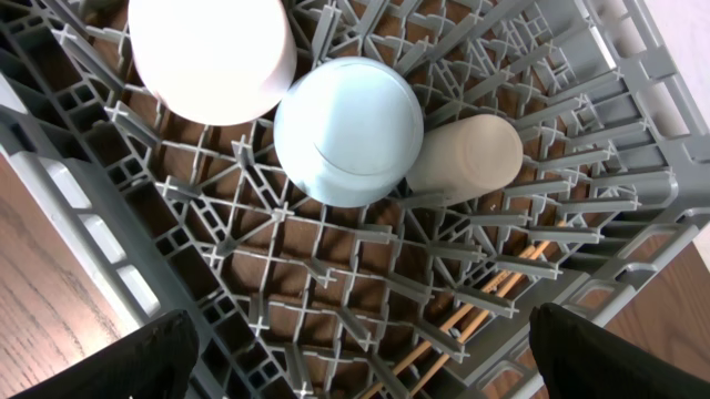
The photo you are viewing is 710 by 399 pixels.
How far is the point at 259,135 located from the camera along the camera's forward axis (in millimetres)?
315

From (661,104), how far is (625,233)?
5.32 inches

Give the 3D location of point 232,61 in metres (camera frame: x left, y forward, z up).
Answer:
(0.084, 0.241, 0.093)

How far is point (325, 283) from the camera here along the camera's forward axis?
0.292 metres

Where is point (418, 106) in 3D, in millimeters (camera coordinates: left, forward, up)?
(-47, 273, 71)

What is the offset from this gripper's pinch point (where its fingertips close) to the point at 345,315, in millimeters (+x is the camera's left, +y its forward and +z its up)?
(9, 219, -67)

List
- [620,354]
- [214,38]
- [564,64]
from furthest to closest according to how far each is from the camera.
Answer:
[564,64] → [214,38] → [620,354]

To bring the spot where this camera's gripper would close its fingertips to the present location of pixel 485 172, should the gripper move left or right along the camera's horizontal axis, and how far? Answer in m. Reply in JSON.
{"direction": "right", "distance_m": 0.096}

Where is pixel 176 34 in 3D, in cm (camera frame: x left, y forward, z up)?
(11.7, 23.1, 10.7)

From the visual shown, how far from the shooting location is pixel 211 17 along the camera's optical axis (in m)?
0.236

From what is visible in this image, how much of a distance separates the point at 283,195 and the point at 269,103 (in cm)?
8.1

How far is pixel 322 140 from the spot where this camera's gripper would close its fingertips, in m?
0.170

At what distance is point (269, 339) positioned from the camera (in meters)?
0.310

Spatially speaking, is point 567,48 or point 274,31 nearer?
point 274,31

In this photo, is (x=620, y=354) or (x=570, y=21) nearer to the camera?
(x=620, y=354)

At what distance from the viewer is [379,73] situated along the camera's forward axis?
0.260 meters

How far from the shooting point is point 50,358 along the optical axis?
0.275 metres

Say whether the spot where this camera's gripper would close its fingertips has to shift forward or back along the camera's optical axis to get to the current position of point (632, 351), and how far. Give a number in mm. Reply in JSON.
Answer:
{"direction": "back", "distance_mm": 30}

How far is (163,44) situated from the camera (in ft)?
0.751

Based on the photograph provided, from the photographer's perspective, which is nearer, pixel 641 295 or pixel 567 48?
pixel 567 48

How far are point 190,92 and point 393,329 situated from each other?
0.869 ft

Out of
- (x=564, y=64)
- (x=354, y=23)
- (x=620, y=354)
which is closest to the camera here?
(x=620, y=354)

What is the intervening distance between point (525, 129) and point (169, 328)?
1.265 ft

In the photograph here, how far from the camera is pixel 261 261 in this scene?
315 mm

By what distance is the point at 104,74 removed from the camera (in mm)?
279

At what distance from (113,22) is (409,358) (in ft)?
1.277

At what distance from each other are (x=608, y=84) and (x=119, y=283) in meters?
0.483
